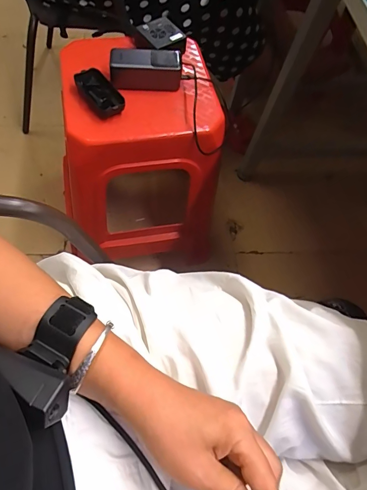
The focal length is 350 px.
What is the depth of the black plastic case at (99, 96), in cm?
65.9
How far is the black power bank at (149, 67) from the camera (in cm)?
68.0
